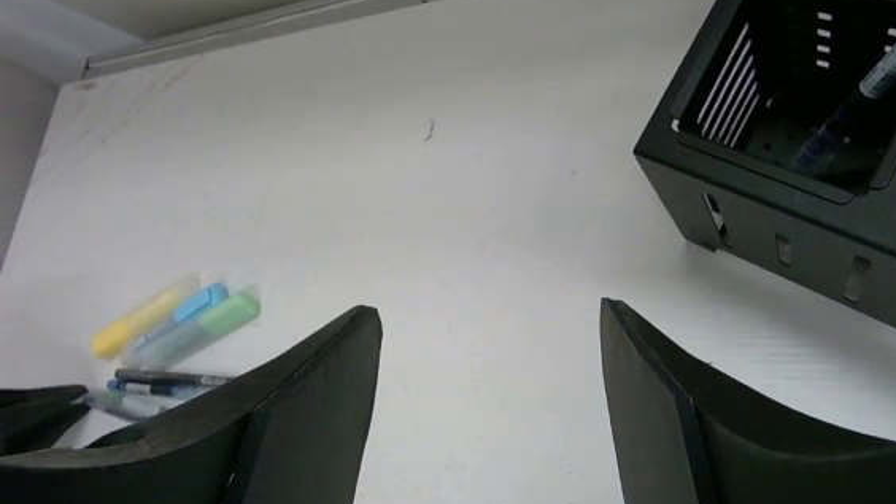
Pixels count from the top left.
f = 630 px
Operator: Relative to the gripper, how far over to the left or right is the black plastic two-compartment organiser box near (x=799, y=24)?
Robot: Best guess: 13.3 cm to the right.
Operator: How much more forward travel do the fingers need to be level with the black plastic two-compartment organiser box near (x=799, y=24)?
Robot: Something like 16.7 cm.
